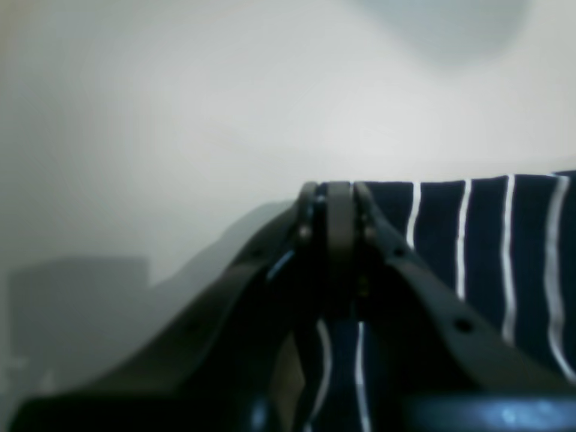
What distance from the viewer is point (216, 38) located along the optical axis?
0.13 m

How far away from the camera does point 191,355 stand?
5.7 centimetres

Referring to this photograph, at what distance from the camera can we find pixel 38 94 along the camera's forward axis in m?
0.13

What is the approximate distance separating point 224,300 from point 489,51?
146 mm

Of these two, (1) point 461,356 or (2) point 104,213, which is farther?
(2) point 104,213

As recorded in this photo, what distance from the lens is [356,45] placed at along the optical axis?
0.420 feet

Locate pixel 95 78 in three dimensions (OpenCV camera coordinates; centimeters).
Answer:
(-6.8, -4.9, 12.7)

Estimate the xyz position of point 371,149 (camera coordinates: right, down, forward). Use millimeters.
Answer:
(35, -27, 132)

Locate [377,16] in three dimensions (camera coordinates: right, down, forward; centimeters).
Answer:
(3.6, -8.0, 12.7)

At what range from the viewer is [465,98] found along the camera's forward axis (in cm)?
13.2

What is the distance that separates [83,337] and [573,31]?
24.2cm

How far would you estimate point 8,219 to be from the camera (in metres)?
0.13

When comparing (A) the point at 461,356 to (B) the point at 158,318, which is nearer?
(A) the point at 461,356

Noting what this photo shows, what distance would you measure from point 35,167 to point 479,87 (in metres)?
0.18

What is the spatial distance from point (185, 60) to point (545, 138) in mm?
157

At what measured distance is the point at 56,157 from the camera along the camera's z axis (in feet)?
0.42

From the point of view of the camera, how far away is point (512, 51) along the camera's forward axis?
0.13 m

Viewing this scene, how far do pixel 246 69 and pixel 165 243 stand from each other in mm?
74

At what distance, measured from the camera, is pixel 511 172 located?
0.14m

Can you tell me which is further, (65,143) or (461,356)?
(65,143)

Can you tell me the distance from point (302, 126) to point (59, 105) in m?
0.09
